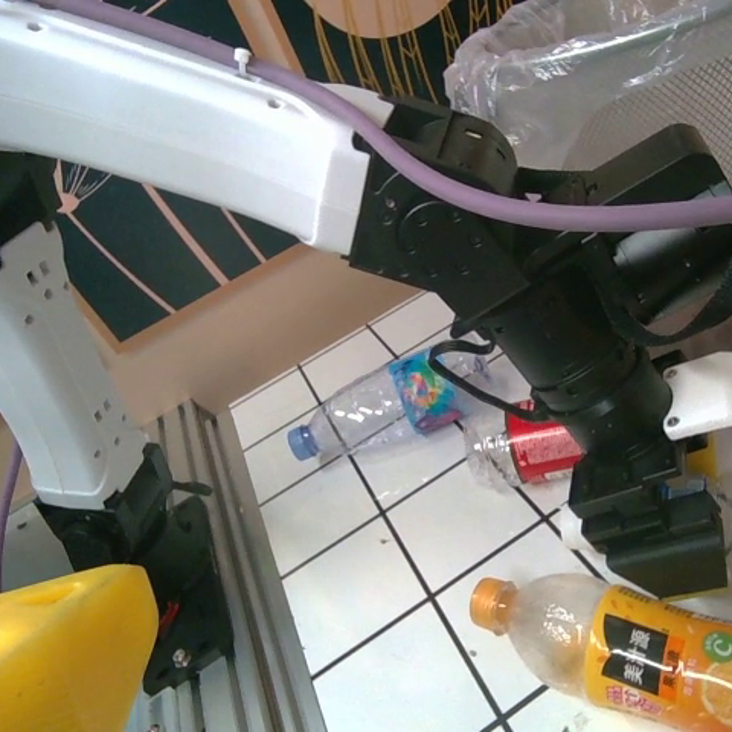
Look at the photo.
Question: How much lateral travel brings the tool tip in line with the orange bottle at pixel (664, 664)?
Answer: right 0.107 m

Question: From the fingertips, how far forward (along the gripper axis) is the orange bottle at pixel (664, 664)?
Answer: about 0.125 m

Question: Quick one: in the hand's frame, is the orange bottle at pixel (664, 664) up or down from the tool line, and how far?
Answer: down 0.179 m

